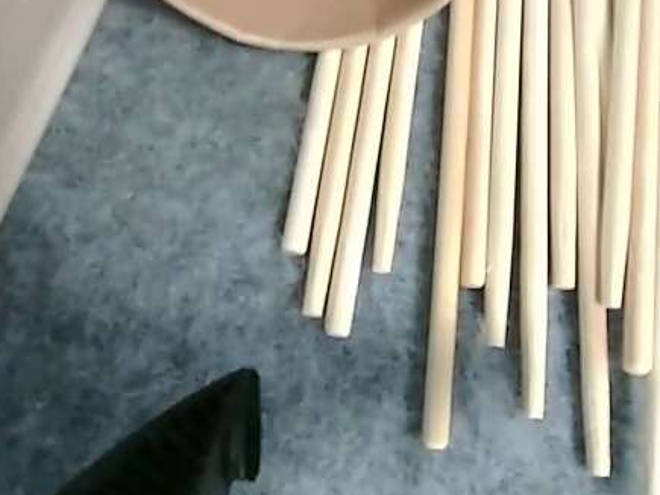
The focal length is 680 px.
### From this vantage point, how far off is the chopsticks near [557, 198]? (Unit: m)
0.156 m.

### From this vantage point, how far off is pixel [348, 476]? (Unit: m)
0.142 m.

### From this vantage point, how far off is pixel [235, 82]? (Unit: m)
0.157 m.

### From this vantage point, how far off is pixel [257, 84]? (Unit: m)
0.158 m.

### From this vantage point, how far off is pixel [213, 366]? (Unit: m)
0.143 m.

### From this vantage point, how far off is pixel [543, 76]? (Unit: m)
0.163 m.

